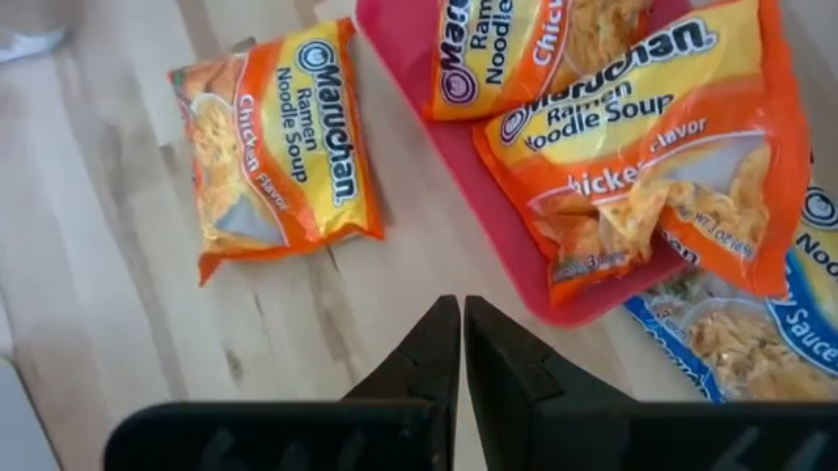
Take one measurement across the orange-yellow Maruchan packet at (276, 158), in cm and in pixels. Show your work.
Actual size ≈ 12.4 cm
Edge pixels: (260, 44), (291, 254)
Size in pixels = sqrt((291 - 260)^2 + (254 - 44)^2) = 212 px
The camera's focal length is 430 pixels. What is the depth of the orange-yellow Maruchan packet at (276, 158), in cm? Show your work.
Distance = focal length * actual size / size in pixels = 430 * 12.4 / 212 = 25.2 cm
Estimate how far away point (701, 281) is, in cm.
20.4
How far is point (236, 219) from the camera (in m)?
0.235
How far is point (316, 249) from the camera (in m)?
0.261
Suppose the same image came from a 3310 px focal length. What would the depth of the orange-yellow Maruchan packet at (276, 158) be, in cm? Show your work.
Distance = focal length * actual size / size in pixels = 3310 * 12.4 / 212 = 193.6 cm
